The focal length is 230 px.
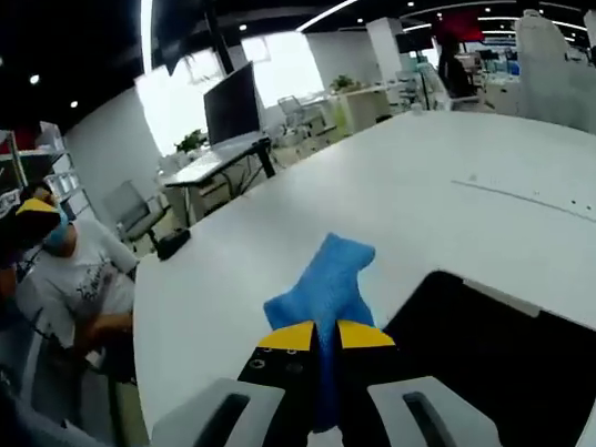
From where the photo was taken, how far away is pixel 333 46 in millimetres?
4508

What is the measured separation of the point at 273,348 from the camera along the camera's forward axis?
0.081 meters

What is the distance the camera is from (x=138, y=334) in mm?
285

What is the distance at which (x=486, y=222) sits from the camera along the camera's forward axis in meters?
0.233

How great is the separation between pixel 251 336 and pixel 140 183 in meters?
4.428

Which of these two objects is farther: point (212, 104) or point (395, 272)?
point (212, 104)

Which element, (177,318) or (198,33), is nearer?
(177,318)

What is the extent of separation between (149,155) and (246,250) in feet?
13.908

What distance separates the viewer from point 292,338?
0.293 feet

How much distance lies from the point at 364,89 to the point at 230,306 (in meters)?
3.926

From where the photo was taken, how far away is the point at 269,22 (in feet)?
11.319

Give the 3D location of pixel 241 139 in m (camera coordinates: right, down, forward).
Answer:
(-0.185, -0.270, 0.705)

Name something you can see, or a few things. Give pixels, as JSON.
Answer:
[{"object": "mask", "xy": [57, 233]}]

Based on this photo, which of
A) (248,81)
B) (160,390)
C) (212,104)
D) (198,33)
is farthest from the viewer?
(198,33)

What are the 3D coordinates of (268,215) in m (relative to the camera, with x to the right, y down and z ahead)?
(-0.059, -0.015, 0.461)

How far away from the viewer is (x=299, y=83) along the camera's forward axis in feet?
14.843

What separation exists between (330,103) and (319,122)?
0.523m

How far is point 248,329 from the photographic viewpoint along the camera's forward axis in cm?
24.1
